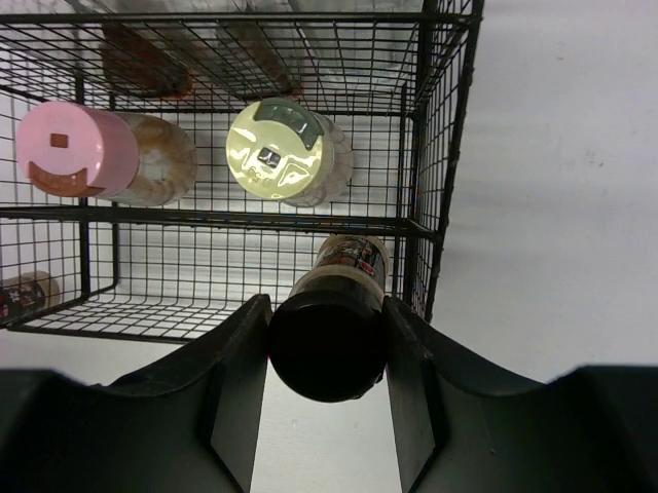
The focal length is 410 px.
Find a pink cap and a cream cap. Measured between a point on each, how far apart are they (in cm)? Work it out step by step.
Pink cap: at (73, 149), depth ~ 19.6 cm
Cream cap: at (276, 149), depth ~ 18.7 cm
Offset across the image ~ 10.0 cm
Depth offset = 19.6 - 18.7 = 0.9 cm
Distance = sqrt(offset across the image**2 + depth offset**2) = sqrt(10.0**2 + 0.9**2) = 10.0 cm
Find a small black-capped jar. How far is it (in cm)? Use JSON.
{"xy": [329, 334], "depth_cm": 13.1}
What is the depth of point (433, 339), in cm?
9.7
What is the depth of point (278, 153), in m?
0.187
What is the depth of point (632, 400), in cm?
3.2
